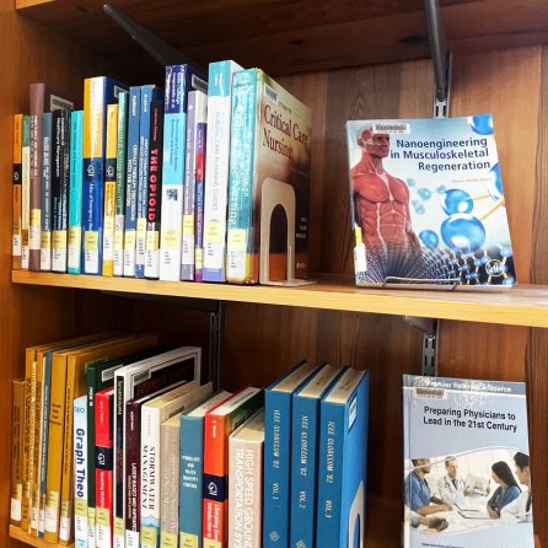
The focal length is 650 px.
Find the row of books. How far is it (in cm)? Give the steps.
Position in the image: (197, 474)
Edges: (15, 409), (347, 527)
Apparent span = √((347 − 15)² + (527 − 409)²) = 352 px
Physical span ≈ 49.8 cm
Depth = focal length × physical span ÷ apparent span = 650 × 49.8 ÷ 352 = 92.0 cm
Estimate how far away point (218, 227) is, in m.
0.893
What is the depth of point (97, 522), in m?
0.987
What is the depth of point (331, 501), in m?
0.809
